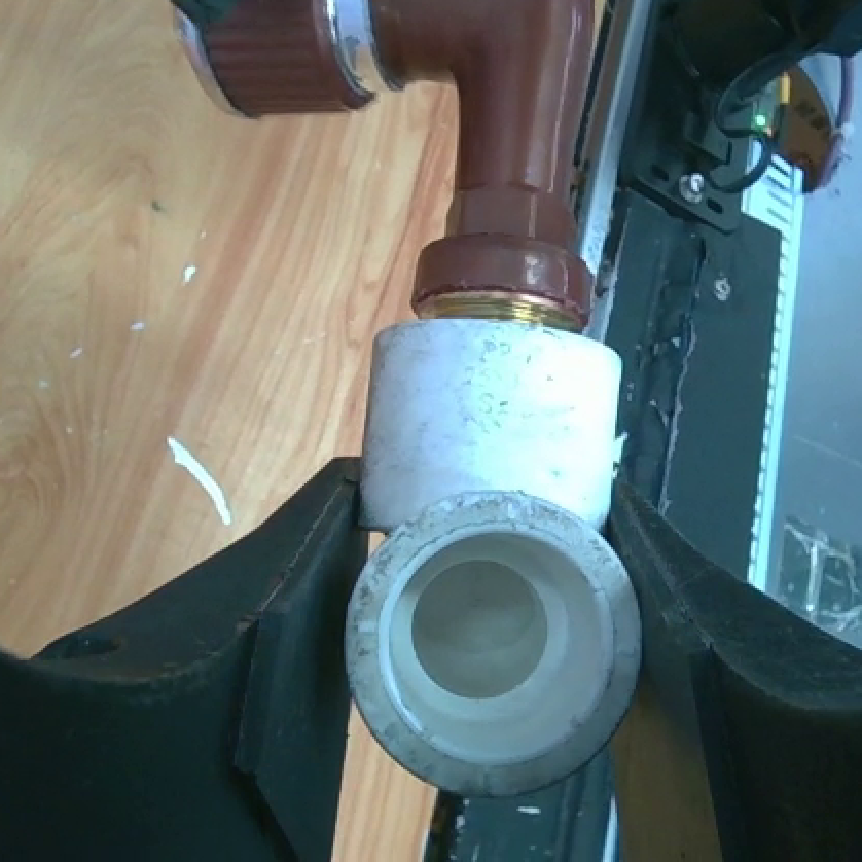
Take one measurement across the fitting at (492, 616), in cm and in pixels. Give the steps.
Actual size ≈ 6.4 cm
Endpoints: (492, 297), (492, 795)
Size in the image = 795 - 297 = 498 px
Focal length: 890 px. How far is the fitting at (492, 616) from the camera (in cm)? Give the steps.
Depth = focal length * actual size / size in the image = 890 * 6.4 / 498 = 11.4 cm
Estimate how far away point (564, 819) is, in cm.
32.6
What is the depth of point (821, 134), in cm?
50.0
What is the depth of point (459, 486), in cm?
11.2
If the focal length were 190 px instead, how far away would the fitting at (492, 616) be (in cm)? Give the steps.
Depth = focal length * actual size / size in the image = 190 * 6.4 / 498 = 2.4 cm
